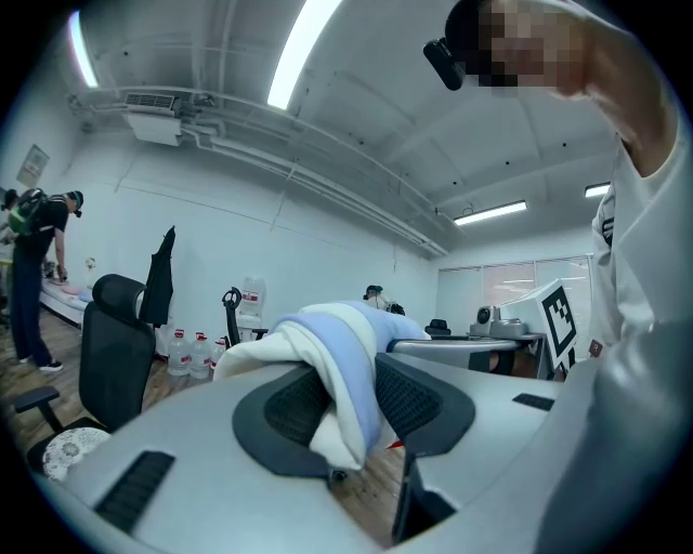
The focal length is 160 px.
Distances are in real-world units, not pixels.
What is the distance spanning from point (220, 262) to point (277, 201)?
1137mm

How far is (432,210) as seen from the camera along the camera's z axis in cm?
323.9

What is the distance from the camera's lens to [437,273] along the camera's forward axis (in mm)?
3653

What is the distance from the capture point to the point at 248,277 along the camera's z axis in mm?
1880

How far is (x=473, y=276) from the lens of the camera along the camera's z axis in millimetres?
2903

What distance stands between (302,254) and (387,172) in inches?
81.46

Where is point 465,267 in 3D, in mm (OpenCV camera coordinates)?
(2546, -143, 3097)

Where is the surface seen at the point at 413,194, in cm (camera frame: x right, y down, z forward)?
(133.6, -163.3, 300.1)

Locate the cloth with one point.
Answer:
(344, 373)

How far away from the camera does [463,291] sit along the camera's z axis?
3022mm

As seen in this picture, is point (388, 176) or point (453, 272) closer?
point (388, 176)

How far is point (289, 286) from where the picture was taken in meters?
2.16

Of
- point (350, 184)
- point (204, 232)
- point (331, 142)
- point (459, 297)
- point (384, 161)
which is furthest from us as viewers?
point (459, 297)

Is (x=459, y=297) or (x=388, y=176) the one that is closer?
(x=388, y=176)

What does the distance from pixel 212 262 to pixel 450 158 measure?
374.7 centimetres

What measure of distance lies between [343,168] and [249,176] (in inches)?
60.45

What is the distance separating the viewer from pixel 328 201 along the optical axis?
2568mm

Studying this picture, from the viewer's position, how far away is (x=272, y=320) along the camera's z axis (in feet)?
6.58
